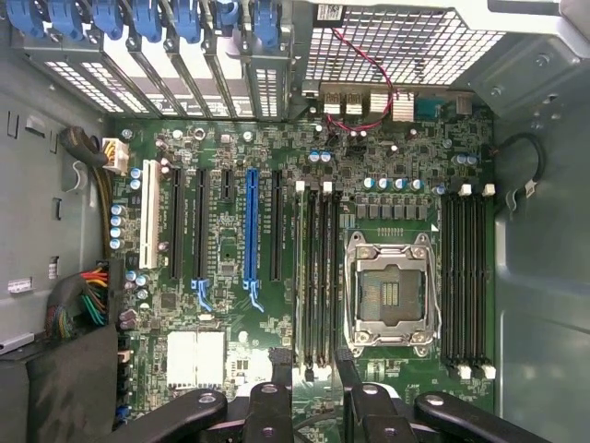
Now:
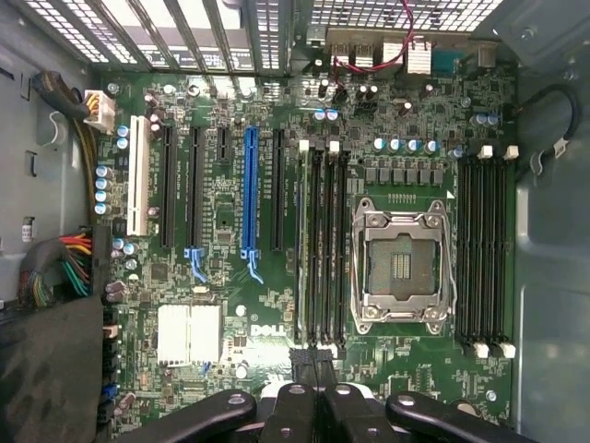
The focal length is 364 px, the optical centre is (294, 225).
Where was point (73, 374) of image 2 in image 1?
[92, 398]
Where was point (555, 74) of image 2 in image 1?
[524, 122]
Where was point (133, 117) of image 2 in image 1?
[145, 161]
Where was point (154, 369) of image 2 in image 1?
[163, 391]
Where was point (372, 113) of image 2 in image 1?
[362, 155]
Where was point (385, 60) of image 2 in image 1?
[373, 109]
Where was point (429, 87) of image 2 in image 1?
[413, 131]
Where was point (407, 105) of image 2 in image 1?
[394, 148]
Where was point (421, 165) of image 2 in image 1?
[407, 201]
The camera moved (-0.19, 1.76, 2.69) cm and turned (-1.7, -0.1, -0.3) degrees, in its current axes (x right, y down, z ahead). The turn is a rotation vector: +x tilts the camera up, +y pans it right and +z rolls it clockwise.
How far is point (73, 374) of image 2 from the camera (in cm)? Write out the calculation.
In image 1: (92, 398)
Lens distortion: small
Corrected for the turn = (92, 398) rotated by (1.7, 0.1, 0.3) degrees = (95, 384)
Shift in x = 95 - 73 = 22 px
Pixels from centre = 95 - 294 = -199 px
Depth = (focal length * move right - pixels from centre * move ahead) / shift = (364 * (-0.19) - (-199) * 2.69) / 22 = (-69.16 - (-535.31)) / 22 = 466.15 / 22 = 21.2 cm
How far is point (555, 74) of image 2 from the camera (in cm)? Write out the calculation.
In image 1: (524, 122)
Lens distortion: small
Corrected for the turn = (524, 122) rotated by (1.7, 0.1, 0.3) degrees = (528, 111)
Shift in y = 111 - 74 = 37 px
Pixels from centre = 111 - 225 = -114 px
Depth = (focal length * move down - pixels from centre * move ahead) / shift = (364 * 1.76 - (-114) * 2.69) / 37 = (640.64 - (-306.66)) / 37 = 947.3 / 37 = 25.6 cm
